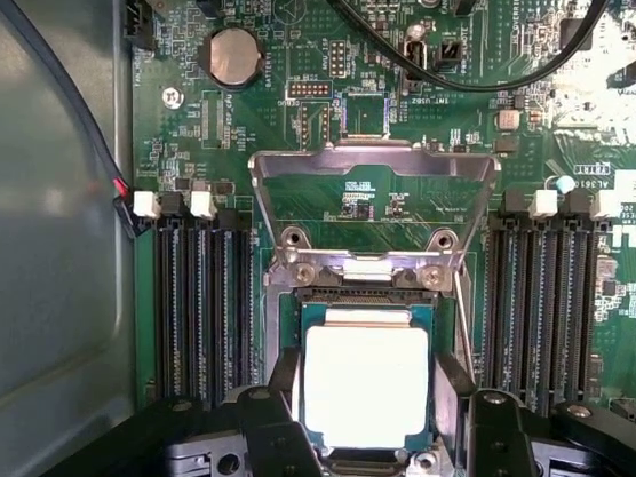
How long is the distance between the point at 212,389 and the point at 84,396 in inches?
1.78

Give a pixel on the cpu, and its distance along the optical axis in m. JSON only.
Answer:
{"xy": [367, 387], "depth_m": 0.145}

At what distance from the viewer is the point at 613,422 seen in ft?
0.306

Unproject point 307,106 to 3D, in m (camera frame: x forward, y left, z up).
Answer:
(0.169, 0.004, 0.049)

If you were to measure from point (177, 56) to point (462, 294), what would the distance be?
0.460 ft

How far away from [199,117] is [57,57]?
0.050 metres

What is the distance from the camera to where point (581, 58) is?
158 millimetres

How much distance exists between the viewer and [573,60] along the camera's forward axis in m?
0.158

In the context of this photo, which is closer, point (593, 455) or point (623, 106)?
point (593, 455)

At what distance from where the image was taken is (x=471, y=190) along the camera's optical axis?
0.540 feet

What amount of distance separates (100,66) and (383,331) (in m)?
0.134

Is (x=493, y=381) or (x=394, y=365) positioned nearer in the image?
(x=394, y=365)

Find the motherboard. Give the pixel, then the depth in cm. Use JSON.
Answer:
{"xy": [181, 143], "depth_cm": 17.5}

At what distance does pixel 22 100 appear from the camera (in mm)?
123

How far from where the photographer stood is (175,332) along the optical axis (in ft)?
0.579

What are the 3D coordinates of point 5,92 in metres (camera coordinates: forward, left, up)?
(0.117, 0.081, 0.038)

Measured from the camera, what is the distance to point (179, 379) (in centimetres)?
17.8

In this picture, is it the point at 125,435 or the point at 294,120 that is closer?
the point at 125,435

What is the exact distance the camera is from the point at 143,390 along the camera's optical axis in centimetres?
18.2
